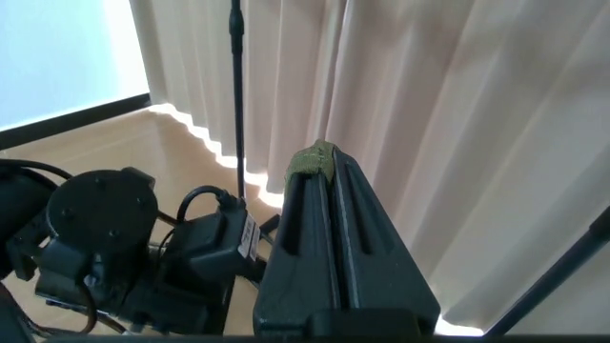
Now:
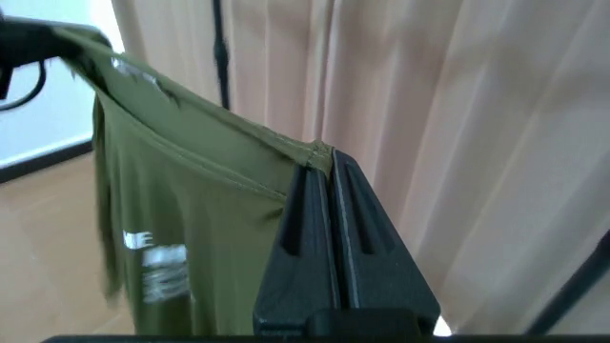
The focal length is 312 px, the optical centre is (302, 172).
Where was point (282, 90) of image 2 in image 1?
[293, 65]
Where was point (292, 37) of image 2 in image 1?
[306, 12]
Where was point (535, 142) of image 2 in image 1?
[541, 130]
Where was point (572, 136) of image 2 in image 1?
[578, 125]
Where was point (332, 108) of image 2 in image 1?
[342, 86]
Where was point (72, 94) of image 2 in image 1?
[81, 61]
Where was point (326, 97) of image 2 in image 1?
[337, 75]
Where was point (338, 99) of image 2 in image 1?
[349, 77]
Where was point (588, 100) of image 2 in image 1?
[598, 90]
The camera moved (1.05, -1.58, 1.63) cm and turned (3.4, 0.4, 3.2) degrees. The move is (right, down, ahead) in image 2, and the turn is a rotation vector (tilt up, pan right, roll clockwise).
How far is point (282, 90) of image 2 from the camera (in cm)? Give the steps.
In image 1: (293, 65)
Lens distortion: small
With the camera's turn undone = (293, 65) rotated by (-3.4, -0.4, -3.2) degrees = (286, 86)
Shift in x = 286 - 282 = 4 px, too small to triangulate
Depth by eye ≈ 88.3 cm
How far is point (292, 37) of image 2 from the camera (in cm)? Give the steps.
In image 1: (306, 12)
Lens distortion: small
With the camera's turn undone = (306, 12) rotated by (-3.4, -0.4, -3.2) degrees = (296, 35)
Shift in x = 296 - 292 = 4 px, too small to triangulate
Depth by eye ≈ 79.2 cm
